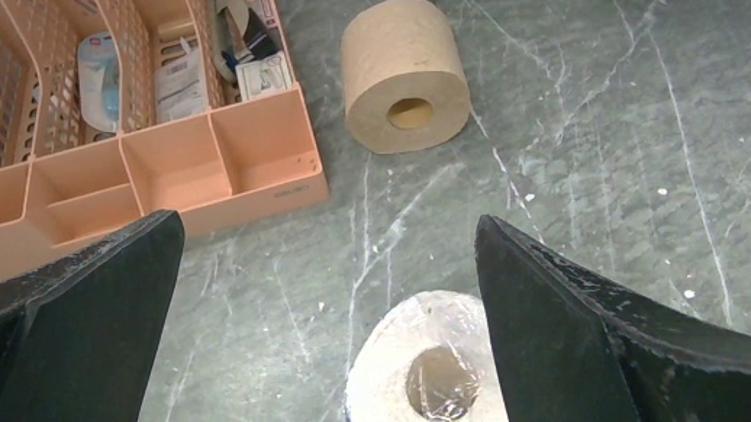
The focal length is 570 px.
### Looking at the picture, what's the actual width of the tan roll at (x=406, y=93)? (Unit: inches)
4.1 in

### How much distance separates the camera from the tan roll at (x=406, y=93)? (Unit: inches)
19.4 in

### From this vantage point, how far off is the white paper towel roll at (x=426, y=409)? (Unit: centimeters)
30.5 cm

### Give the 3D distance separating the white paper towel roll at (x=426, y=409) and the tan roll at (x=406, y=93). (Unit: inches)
10.6 in

